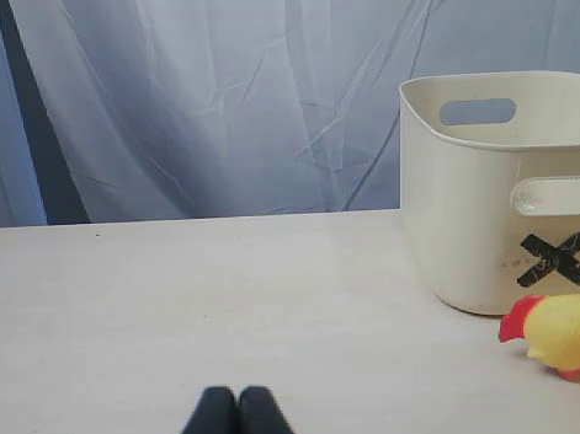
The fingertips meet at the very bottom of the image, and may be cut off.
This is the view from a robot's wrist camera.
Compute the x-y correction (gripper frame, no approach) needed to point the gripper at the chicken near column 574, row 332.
Right 21.6 cm, down 10.4 cm

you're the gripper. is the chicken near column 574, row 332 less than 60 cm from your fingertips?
Yes

